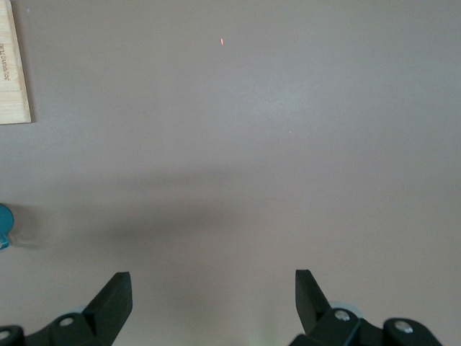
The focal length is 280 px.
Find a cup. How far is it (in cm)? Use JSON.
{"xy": [3, 225], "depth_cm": 59.5}
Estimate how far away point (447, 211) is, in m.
0.600
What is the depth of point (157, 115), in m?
0.581
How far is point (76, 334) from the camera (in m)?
0.098
